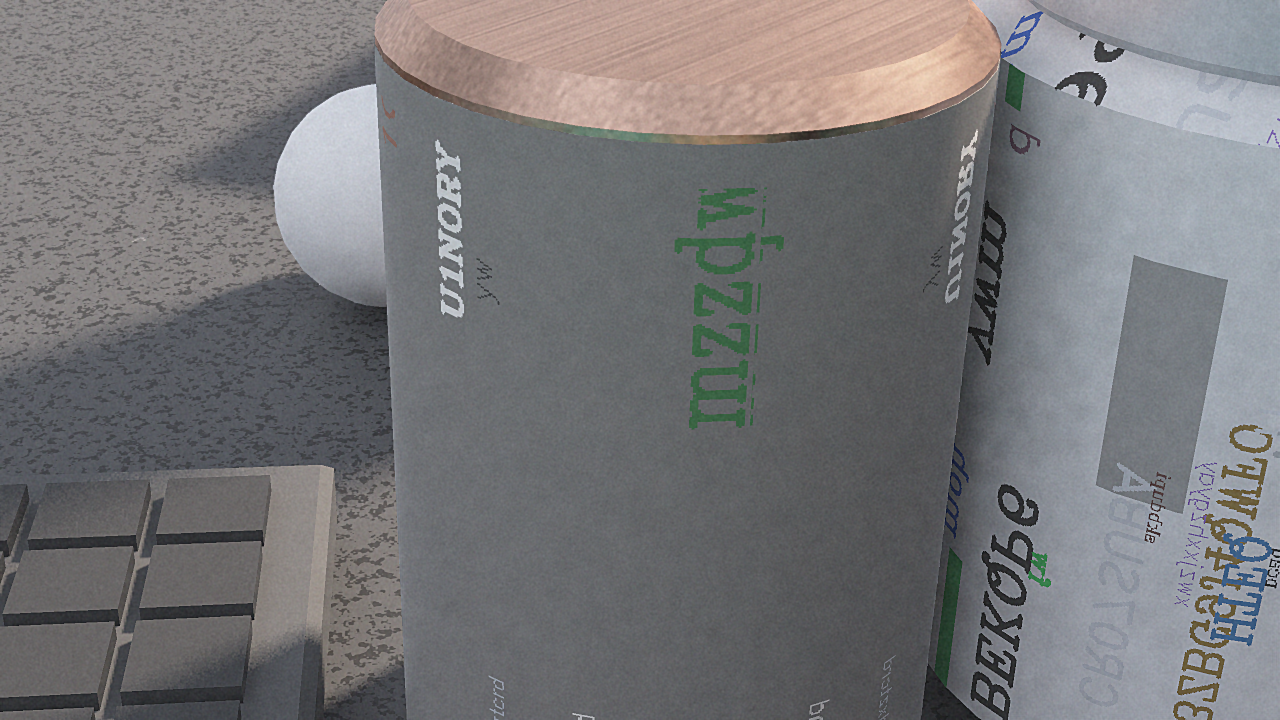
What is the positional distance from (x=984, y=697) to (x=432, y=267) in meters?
0.106

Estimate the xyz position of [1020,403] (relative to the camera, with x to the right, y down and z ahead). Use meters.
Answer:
(0.049, 0.006, 0.236)

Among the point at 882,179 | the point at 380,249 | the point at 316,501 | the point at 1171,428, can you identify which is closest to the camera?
the point at 882,179

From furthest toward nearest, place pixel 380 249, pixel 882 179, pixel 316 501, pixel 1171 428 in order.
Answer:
pixel 380 249 > pixel 316 501 > pixel 1171 428 > pixel 882 179

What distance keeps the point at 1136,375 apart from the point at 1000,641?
0.049 meters

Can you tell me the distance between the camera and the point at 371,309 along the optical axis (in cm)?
38.3

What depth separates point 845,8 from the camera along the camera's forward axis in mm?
210

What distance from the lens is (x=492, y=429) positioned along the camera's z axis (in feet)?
0.684

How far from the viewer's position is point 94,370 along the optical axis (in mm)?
357

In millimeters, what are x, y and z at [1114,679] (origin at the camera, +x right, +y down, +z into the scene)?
(63, 42, 240)

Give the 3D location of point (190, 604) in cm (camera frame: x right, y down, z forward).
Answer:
(-6.5, 3.5, 26.1)

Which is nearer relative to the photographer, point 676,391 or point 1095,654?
point 676,391

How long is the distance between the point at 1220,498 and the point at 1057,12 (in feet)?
0.205

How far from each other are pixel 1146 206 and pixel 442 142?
0.269ft

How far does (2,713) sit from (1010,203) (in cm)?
14.7

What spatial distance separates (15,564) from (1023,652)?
0.149 meters

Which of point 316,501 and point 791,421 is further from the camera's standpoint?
point 316,501

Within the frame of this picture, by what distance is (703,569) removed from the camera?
0.687 feet

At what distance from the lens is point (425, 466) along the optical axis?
0.728 ft

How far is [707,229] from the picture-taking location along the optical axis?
189 mm

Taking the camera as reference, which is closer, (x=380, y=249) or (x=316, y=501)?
(x=316, y=501)

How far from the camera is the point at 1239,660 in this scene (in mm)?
232

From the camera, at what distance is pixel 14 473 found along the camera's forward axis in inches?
12.72
